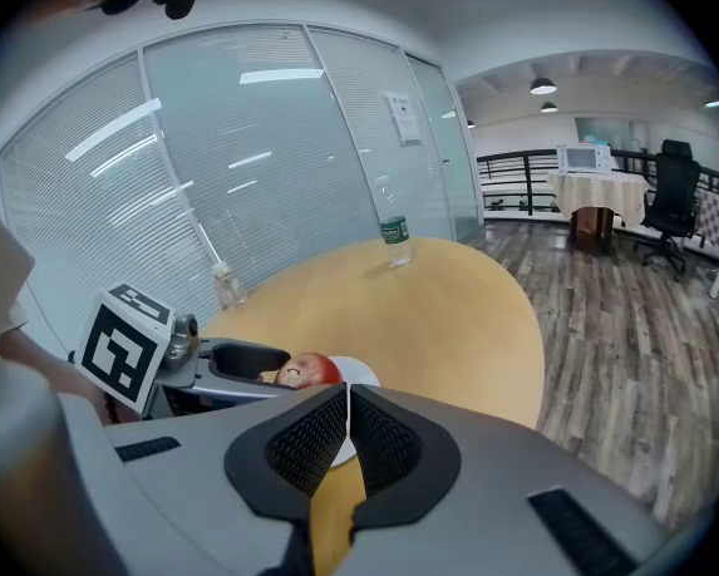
- From where the camera sits, does pixel (384, 298) lie nearer than the apple?
- No.
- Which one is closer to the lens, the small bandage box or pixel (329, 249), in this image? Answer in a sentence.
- I can't answer that: there isn't a small bandage box in the photo.
